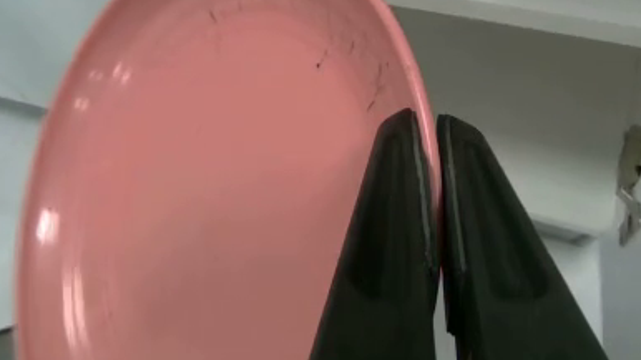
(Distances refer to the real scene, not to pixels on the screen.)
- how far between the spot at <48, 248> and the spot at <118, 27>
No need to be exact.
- approximately 84 millimeters
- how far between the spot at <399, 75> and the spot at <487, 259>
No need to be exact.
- approximately 55 millimeters
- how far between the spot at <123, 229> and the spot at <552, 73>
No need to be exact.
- approximately 587 millimeters
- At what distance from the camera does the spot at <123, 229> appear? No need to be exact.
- approximately 200 millimeters
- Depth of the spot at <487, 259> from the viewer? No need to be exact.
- approximately 83 millimeters
